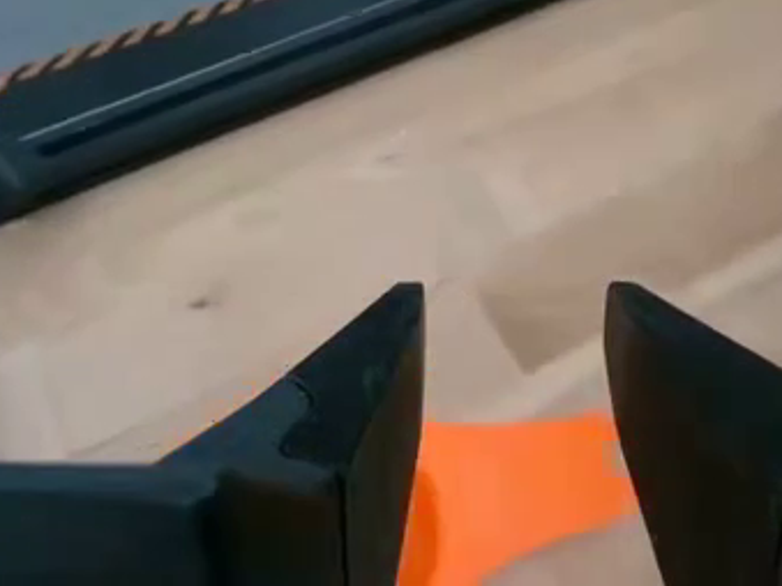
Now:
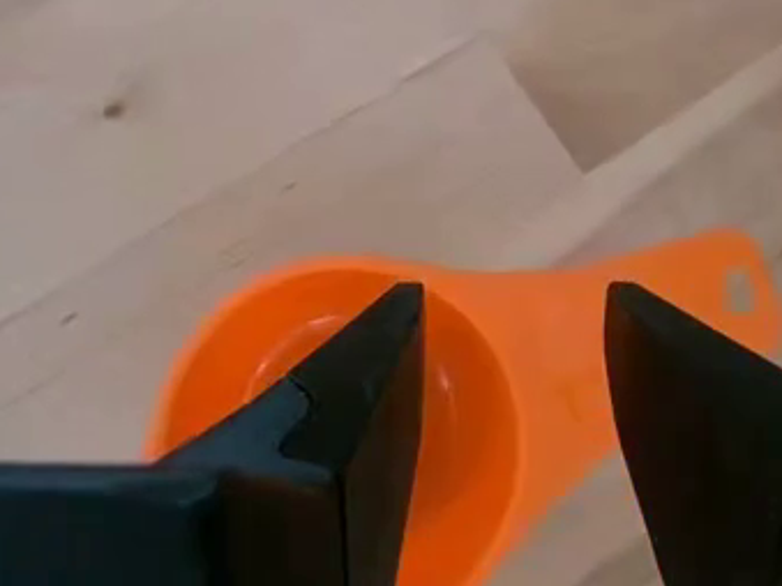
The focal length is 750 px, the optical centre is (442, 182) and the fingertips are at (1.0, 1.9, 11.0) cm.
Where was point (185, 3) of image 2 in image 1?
[261, 236]
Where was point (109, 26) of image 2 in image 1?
[209, 248]
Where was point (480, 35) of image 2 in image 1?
[460, 271]
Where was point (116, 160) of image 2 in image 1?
[198, 337]
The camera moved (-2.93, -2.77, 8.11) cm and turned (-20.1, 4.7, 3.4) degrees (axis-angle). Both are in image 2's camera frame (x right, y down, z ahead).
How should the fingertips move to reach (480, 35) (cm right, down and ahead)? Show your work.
In image 1: (460, 271)
Lens distortion: small
With the camera's turn undone = (460, 271) rotated by (20.1, -4.7, -3.4) degrees = (395, 5)
Parallax in x = 395 - 480 = -85 px
Pixels from centre = 395 - 442 = -47 px
Depth = (focal length * move right - pixels from centre * move ahead) / parallax = (750 * (-2.93) - (-47) * 8.11) / (-85) = (-2197.5 - (-381.17)) / (-85) = -1816.33 / (-85) = 21.4 cm
Right of the camera = (x - centre x) * depth / focal length = (480 - 442) * 21.4 / 750 = 1.1 cm
Down from the camera = (y - centre y) * depth / focal length = (35 - 182) * 21.4 / 750 = -4.2 cm
From the fingertips = (right, down, depth) - fingertips = (1.1, -4.2, 21.4) - (1.0, 1.9, 11.0) = (0.1, -6.1, 10.4) cm
Is that point where the fingertips would close? no
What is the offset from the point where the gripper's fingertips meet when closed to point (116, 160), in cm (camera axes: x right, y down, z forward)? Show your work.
In image 1: (198, 337)
Lens distortion: small
With the camera's turn undone = (198, 337) rotated by (20.1, -4.7, -3.4) degrees = (133, 88)
Parallax in y = 88 - 160 = -72 px
Pixels from centre = 88 - 182 = -94 px
Depth = (focal length * move down - pixels from centre * move ahead) / parallax = (750 * (-2.77) - (-94) * 8.11) / (-72) = (-2077.5 - (-762.34)) / (-72) = -1315.16 / (-72) = 18.3 cm
Right of the camera = (x - centre x) * depth / focal length = (116 - 442) * 18.3 / 750 = -8.0 cm
Down from the camera = (y - centre y) * depth / focal length = (160 - 182) * 18.3 / 750 = -0.5 cm
From the fingertips = (right, down, depth) - fingertips = (-8.0, -0.5, 18.3) - (1.0, 1.9, 11.0) = (-9.0, -2.4, 7.3) cm
Is that point where the fingertips would close? no
